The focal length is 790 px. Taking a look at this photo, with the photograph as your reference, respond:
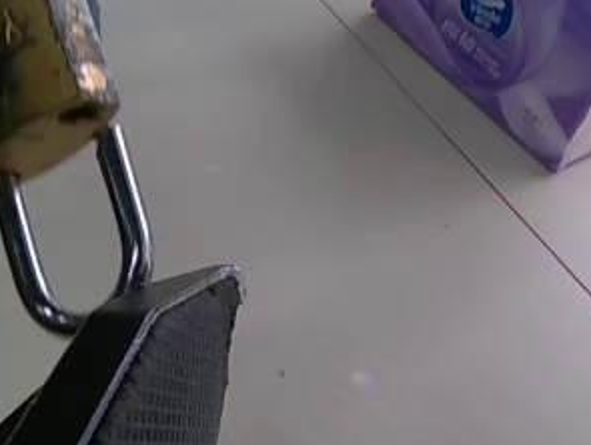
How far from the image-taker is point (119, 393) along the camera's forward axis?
0.225 ft

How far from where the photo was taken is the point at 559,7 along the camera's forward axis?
28.2 centimetres

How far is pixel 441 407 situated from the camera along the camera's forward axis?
0.796 feet

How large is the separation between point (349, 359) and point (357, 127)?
0.368 feet

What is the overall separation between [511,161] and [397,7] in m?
0.089

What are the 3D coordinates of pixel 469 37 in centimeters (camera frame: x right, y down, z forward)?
(7.3, -7.7, 32.8)

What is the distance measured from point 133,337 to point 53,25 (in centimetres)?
5.0

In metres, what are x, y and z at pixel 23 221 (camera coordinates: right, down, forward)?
(-0.036, 0.000, 0.110)

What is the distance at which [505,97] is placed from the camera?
328 millimetres

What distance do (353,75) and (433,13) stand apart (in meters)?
0.044

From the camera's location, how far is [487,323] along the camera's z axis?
0.894 ft

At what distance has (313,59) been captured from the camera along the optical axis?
345mm

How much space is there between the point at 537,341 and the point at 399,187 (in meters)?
0.081

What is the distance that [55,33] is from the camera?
105 millimetres

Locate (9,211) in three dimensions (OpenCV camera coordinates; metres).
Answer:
(-0.038, -0.001, 0.110)

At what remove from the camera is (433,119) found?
1.110 feet

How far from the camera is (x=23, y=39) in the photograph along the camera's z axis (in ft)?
0.338

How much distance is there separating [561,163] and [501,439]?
0.133 m
